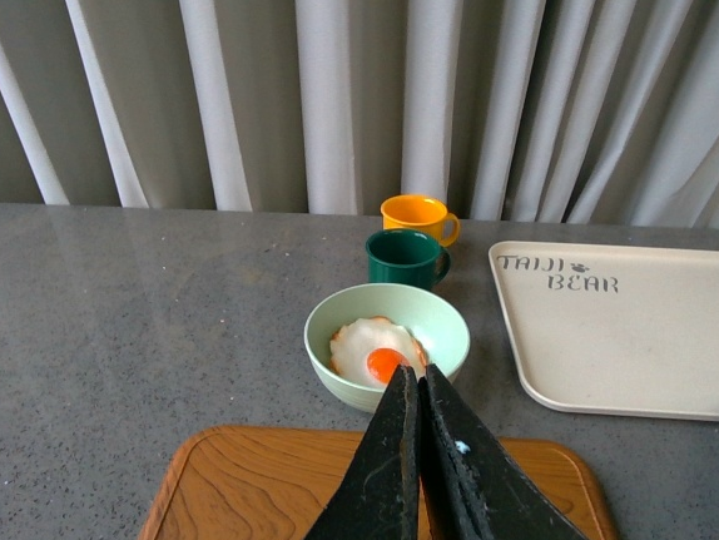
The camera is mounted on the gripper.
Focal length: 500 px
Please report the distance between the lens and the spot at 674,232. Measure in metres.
Approx. 0.645m
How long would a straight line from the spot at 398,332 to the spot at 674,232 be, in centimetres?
Approx. 44.8cm
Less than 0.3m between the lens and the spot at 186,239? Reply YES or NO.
NO
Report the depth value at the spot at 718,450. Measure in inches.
Approx. 14.1in
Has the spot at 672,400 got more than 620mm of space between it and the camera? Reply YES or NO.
NO
